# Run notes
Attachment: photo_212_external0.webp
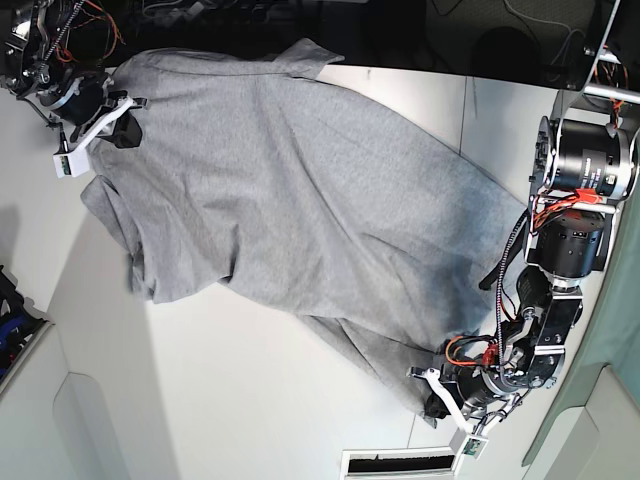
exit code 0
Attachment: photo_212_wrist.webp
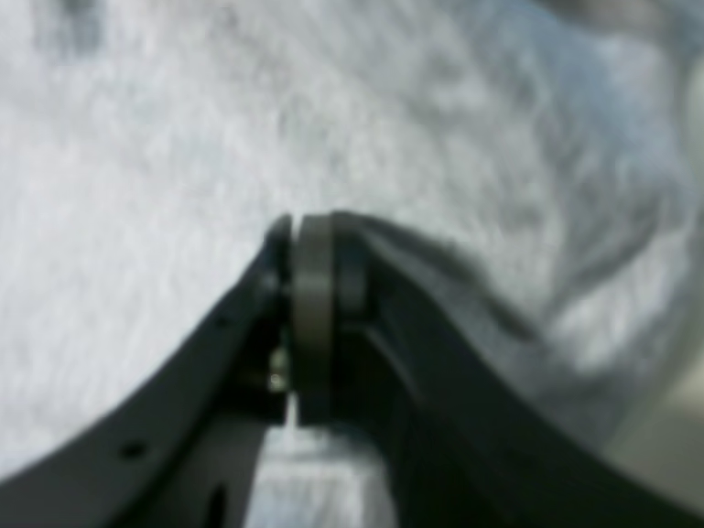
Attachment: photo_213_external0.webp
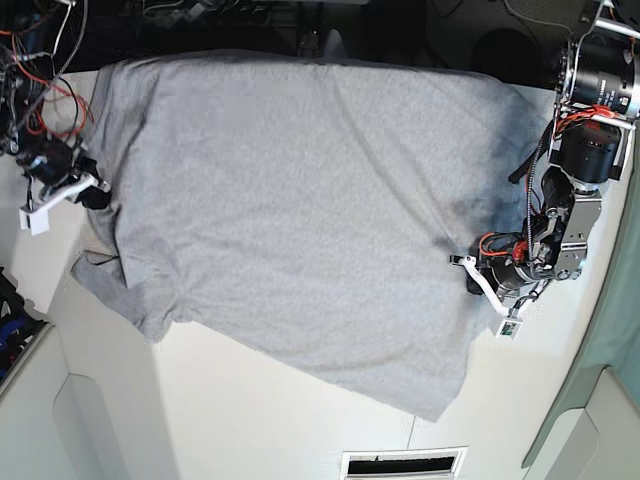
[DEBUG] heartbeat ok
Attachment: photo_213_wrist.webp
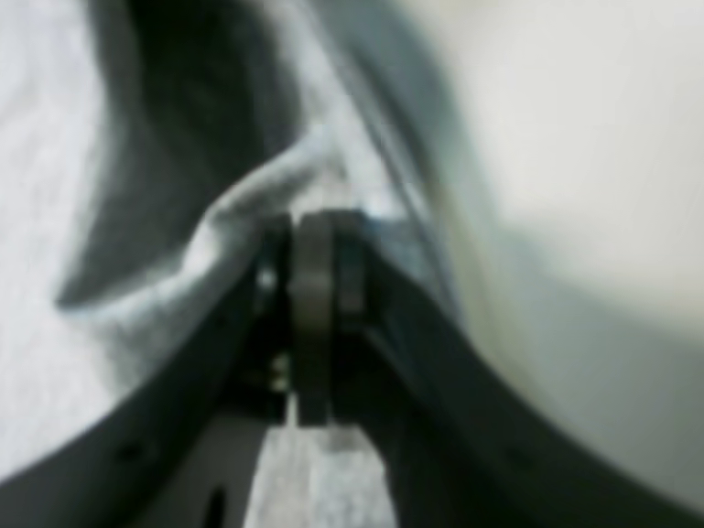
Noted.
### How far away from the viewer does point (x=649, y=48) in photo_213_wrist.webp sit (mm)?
~83 millimeters

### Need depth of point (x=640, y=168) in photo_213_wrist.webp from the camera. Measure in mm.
~86 millimeters

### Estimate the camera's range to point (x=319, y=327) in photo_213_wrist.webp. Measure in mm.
~92 millimeters

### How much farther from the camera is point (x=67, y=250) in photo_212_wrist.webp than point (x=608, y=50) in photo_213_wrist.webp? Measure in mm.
61 millimeters

